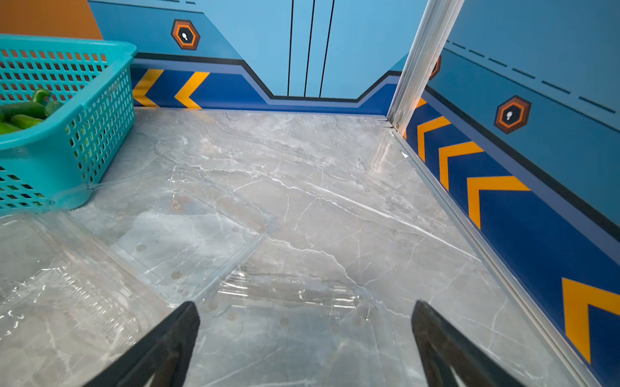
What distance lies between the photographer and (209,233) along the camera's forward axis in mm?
243

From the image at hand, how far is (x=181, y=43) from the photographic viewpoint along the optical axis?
0.394 meters

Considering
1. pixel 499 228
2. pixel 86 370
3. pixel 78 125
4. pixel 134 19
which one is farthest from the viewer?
pixel 134 19

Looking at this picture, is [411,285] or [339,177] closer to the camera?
[411,285]

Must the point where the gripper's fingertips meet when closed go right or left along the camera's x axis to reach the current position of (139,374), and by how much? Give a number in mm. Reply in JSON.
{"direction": "left", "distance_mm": 49}

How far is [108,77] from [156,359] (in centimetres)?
30.2

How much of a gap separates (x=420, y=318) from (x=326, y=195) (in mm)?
221

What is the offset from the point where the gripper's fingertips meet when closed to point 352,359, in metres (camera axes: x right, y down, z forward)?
(0.040, 0.081, 0.084)

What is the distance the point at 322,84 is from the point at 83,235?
0.452m

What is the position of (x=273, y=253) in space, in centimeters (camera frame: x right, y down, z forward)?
(-3.3, 6.6, 23.5)

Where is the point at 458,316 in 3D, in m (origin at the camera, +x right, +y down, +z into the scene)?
(0.151, 0.117, 0.212)

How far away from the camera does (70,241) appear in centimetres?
22.0

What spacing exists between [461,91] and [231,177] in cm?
40.6

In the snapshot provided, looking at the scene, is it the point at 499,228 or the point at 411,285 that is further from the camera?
the point at 499,228

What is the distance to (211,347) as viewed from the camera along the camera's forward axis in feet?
0.570

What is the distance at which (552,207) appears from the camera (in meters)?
0.255

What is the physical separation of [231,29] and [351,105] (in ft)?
0.945

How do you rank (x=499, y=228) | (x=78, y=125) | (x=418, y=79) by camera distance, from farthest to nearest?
1. (x=418, y=79)
2. (x=499, y=228)
3. (x=78, y=125)

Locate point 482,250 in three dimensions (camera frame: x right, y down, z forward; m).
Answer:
(0.231, 0.073, 0.279)

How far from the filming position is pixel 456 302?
22.1cm

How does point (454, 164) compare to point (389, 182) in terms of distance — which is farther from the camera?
point (454, 164)

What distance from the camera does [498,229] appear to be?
31.6 cm

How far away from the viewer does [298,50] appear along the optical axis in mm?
427

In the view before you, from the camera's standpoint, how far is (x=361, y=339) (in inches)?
7.45

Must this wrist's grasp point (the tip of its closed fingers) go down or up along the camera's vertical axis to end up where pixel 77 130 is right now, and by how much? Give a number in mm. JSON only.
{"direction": "up", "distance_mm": 105}

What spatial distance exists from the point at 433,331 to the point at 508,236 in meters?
0.324

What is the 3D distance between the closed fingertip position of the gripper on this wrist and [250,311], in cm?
12.2
